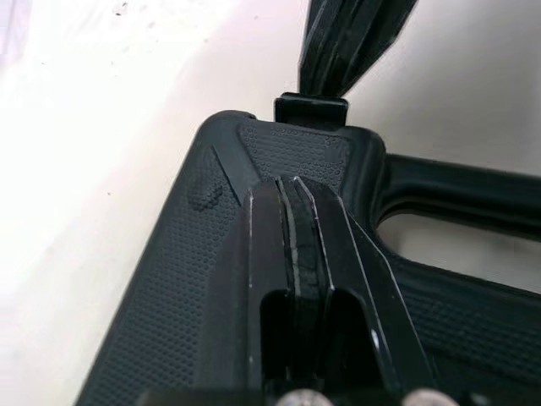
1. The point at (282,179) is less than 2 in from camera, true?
No.
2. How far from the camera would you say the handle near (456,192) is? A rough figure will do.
11 cm.
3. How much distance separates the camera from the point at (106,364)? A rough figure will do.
10 cm.
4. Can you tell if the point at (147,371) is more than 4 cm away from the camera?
Yes.
